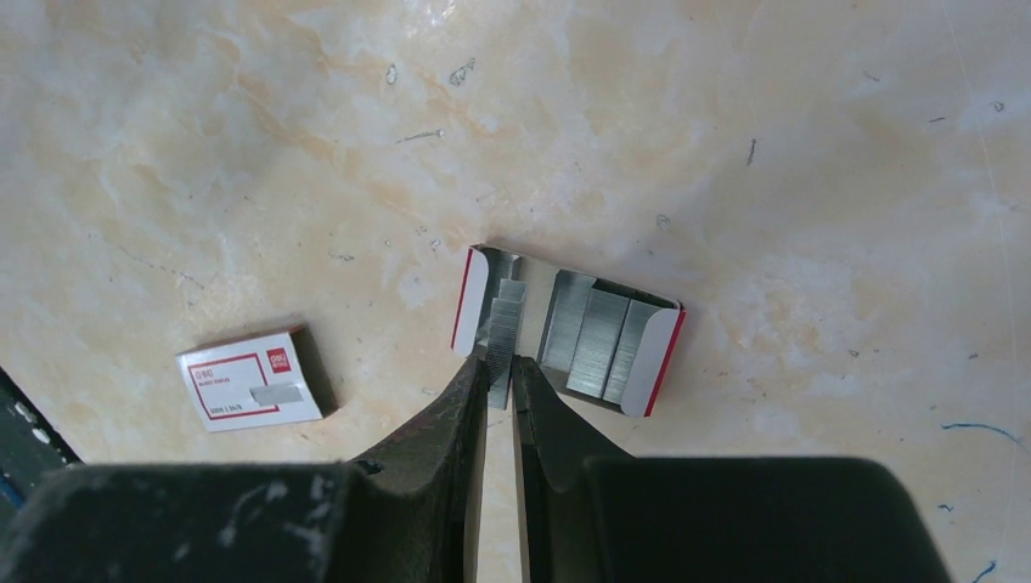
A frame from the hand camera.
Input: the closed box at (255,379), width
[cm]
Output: 4 cm.
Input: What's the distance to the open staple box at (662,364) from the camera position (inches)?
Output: 7 in.
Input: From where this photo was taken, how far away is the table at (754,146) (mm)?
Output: 147 mm.
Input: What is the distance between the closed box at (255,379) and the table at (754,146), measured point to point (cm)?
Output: 20 cm.
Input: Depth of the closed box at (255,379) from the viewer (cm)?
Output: 22 cm.
